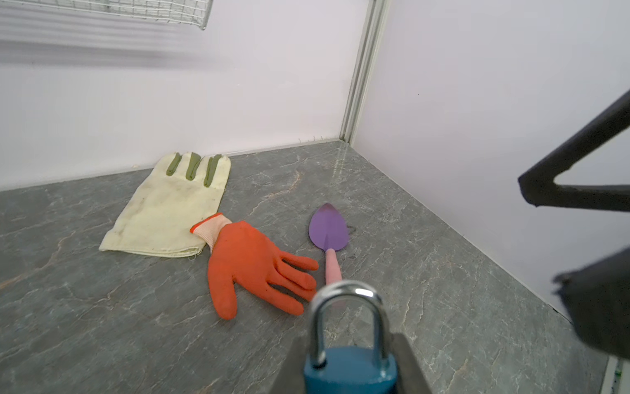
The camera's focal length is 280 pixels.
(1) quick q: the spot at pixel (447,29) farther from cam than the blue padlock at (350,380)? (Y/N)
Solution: Y
